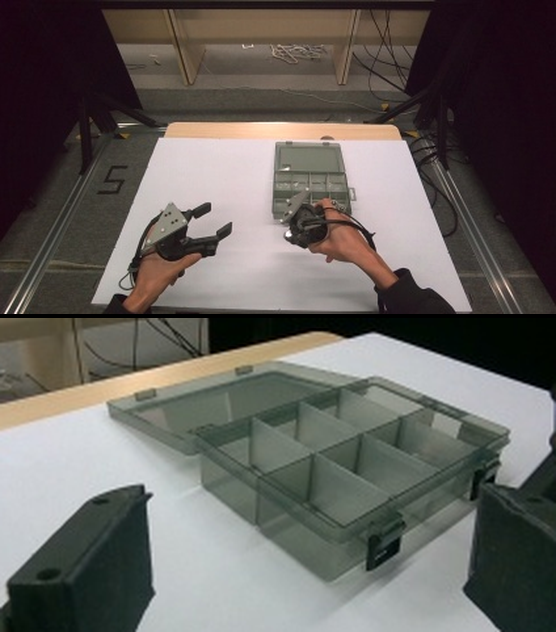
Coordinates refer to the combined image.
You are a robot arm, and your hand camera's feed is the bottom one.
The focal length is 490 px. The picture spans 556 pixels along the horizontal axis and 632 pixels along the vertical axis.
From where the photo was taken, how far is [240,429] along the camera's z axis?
1.151ft

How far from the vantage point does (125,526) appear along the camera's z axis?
0.279 feet

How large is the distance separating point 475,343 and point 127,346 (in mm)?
1731

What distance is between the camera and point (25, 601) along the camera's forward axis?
65 millimetres

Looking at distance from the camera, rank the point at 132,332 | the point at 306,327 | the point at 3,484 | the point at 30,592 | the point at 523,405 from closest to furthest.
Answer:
1. the point at 30,592
2. the point at 3,484
3. the point at 523,405
4. the point at 306,327
5. the point at 132,332

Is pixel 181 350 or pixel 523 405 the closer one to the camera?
pixel 523 405

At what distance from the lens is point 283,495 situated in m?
0.277

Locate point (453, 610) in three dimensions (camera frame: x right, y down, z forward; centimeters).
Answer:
(9.6, 7.4, 26.8)

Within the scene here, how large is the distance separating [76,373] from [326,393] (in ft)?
5.008

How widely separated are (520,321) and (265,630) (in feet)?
3.150

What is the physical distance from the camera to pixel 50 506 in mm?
317

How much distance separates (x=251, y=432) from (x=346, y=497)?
91mm

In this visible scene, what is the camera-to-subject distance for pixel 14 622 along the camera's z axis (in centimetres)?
6.6

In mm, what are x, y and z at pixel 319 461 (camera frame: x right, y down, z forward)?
(27, -9, 314)

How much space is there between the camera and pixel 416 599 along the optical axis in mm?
273

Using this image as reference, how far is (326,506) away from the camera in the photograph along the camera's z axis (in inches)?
12.71
